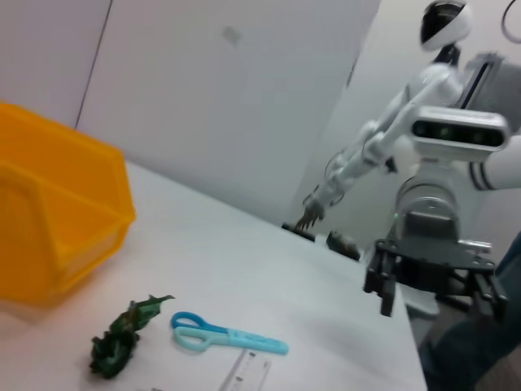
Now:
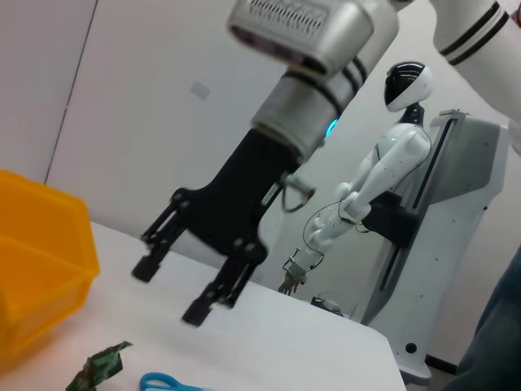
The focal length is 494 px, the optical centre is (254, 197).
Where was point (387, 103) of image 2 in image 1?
[423, 42]
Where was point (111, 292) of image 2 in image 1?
[144, 233]
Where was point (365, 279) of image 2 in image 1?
[384, 219]
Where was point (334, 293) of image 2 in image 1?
[351, 230]
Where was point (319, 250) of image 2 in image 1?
[340, 188]
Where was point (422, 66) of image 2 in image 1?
[461, 5]
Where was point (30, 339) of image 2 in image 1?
[76, 279]
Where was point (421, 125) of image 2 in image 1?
[455, 67]
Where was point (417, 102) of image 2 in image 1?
[453, 43]
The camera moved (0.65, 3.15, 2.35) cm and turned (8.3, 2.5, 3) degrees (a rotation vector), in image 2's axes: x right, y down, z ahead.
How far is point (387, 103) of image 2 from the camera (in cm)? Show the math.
In image 1: (423, 42)
Lens distortion: small
Without the rotation = (423, 42) rotated by (-8.3, -2.5, -3) degrees = (388, 112)
Shift in y = 112 − 103 = 9 px, too small to triangulate
Estimated depth ≈ 206.4 cm
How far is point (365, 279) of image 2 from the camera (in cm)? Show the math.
In image 1: (384, 219)
Lens distortion: small
Without the rotation = (384, 219) rotated by (-8.3, -2.5, -3) degrees = (366, 285)
Shift in y = 285 − 279 = 6 px, too small to triangulate
Estimated depth ≈ 240.4 cm
